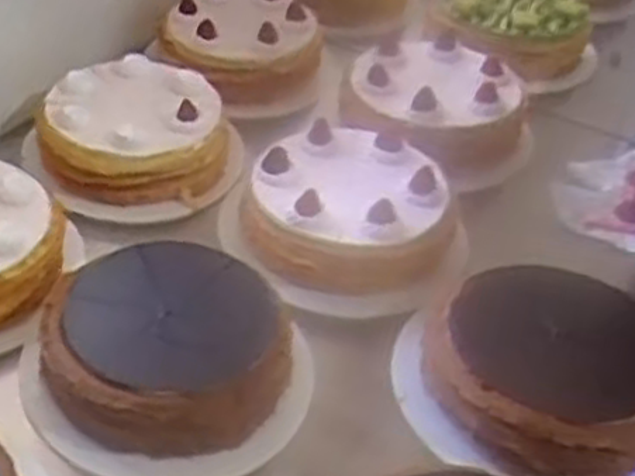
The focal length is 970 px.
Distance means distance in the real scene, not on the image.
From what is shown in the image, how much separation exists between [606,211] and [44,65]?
546mm

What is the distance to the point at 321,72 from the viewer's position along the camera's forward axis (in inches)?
39.93

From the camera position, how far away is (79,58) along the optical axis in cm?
96.2

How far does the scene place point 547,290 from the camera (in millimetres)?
724

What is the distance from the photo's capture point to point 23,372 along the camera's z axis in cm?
69.6

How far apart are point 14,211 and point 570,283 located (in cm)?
42.2

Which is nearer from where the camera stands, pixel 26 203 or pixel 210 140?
pixel 26 203

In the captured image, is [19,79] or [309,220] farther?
[19,79]

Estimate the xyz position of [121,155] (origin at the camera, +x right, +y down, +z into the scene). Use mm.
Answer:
(-169, -71, 823)

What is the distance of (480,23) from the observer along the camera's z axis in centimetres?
109.5

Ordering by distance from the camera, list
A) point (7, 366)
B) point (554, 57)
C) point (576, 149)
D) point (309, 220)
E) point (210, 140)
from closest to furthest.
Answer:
1. point (7, 366)
2. point (309, 220)
3. point (210, 140)
4. point (576, 149)
5. point (554, 57)

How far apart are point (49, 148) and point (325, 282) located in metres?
0.27

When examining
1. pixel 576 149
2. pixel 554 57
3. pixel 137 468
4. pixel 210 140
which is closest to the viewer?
pixel 137 468

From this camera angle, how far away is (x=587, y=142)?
98.8 centimetres

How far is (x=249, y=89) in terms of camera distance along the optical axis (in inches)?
39.29

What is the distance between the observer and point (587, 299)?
28.73 inches

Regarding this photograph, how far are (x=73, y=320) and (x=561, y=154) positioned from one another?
20.20 inches

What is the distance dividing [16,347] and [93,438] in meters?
0.11

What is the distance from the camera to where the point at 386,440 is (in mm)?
706

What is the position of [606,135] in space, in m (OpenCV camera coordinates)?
(0.288, -0.104, 1.022)

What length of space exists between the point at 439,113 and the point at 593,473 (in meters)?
0.38

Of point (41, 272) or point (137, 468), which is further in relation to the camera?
point (41, 272)

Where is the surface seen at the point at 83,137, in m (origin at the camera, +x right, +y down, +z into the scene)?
(-0.202, -0.087, 0.818)
